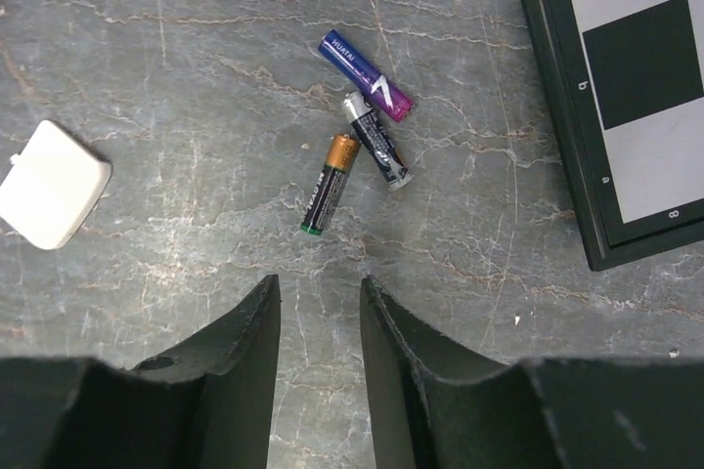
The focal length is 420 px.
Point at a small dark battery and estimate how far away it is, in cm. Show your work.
Pixel: (345, 147)
Opposite edges: (311, 234), (348, 137)
Size in the image = √((348 - 311)² + (234 - 137)²) = 104 px
Physical size ≈ 4.2 cm
Distance from the camera = focal length · physical size / size in the image = 420 · 4.2 / 104 = 17.0 cm
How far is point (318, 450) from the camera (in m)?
0.21
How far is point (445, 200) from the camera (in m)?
0.18
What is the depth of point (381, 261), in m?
0.19
